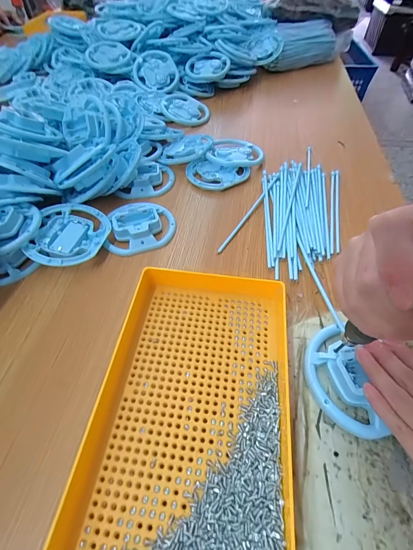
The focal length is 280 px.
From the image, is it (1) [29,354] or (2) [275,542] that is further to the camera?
(1) [29,354]

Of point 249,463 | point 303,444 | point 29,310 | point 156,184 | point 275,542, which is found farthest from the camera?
point 156,184

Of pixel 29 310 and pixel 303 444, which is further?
pixel 29 310

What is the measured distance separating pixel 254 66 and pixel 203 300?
71.3 cm

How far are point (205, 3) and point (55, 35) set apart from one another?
16.23 inches

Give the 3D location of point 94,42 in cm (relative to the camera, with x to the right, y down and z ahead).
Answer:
(-27.0, -56.2, 67.6)

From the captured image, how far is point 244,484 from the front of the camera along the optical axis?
0.651 ft

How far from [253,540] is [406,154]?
240.5 cm

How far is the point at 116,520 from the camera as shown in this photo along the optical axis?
19.4cm

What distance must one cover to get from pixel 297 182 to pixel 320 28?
680mm

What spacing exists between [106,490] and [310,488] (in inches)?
5.98

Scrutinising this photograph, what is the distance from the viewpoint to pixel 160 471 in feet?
0.690

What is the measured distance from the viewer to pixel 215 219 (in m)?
0.407

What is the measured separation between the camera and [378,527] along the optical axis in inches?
7.81

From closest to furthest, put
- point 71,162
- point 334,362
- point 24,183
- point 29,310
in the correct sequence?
point 334,362, point 29,310, point 24,183, point 71,162

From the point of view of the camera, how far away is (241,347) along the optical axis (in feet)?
0.888

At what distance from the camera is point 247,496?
193 millimetres

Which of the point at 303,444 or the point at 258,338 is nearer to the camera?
the point at 303,444

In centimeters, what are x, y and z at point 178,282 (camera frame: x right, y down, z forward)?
(-3.0, 0.8, 30.2)

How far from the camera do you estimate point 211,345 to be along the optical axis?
0.890ft

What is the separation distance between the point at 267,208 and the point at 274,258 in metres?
0.099

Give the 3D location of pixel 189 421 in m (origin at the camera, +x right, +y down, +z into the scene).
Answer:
(-0.014, 0.121, 0.230)

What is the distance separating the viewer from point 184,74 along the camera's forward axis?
0.669 metres
